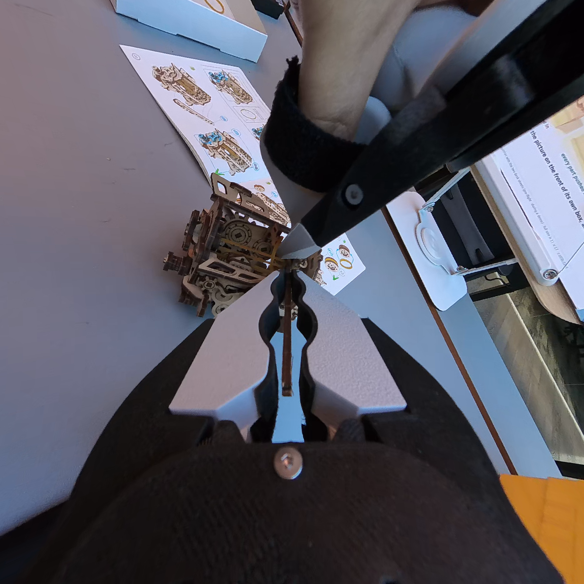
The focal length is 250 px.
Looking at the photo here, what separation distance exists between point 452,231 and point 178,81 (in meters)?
1.330

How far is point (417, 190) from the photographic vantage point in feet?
4.217

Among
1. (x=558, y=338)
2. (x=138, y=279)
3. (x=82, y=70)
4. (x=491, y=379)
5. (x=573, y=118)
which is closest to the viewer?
(x=138, y=279)

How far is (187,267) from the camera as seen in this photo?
146mm

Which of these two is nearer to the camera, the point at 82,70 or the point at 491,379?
the point at 82,70

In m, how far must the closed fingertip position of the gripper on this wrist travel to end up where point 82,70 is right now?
0.238

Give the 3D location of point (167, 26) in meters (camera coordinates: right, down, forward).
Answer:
(-0.131, -0.279, 0.258)

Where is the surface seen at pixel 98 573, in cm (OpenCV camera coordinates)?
(-3.0, 4.3, 3.8)

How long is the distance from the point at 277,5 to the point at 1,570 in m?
0.645

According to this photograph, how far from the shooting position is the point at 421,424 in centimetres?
6.1

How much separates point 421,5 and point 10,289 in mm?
215

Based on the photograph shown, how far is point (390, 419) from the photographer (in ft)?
0.203

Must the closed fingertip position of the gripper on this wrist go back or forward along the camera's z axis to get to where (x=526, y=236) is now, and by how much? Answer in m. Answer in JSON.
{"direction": "forward", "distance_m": 0.129}

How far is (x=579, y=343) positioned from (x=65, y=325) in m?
6.832

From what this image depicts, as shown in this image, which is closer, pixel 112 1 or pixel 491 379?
pixel 112 1

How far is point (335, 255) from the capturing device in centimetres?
29.9

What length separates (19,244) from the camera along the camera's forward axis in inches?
5.59

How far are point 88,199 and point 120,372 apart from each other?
0.120 metres

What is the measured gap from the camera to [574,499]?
0.266 metres

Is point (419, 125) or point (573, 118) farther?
point (573, 118)

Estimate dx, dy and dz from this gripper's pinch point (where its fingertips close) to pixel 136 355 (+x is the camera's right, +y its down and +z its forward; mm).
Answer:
(-97, 54, 3)

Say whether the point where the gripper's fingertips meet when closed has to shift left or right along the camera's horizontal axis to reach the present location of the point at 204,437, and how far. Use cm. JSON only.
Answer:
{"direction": "left", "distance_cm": 2.0}

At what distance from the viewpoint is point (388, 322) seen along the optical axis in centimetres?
31.5

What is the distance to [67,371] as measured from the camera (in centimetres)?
13.6

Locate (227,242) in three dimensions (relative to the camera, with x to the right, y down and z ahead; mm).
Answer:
(-38, -29, 143)

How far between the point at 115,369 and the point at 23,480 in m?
0.057

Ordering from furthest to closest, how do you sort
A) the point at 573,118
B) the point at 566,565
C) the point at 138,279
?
the point at 573,118 → the point at 566,565 → the point at 138,279
